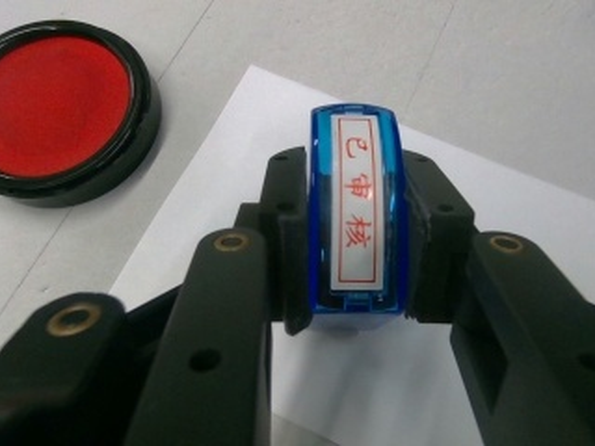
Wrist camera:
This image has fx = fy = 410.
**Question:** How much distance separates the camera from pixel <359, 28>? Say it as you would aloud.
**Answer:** One hundred fifty-nine millimetres

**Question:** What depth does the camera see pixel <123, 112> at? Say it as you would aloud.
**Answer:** One hundred thirty-nine millimetres

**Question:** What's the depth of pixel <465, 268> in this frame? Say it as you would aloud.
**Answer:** Eighty millimetres

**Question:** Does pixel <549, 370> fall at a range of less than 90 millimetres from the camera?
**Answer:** Yes

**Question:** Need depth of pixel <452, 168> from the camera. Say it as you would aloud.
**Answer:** One hundred thirty-nine millimetres

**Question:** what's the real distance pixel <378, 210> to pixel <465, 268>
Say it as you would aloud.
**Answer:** Twenty-four millimetres

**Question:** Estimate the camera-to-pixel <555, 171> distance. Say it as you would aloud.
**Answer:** One hundred thirty-six millimetres

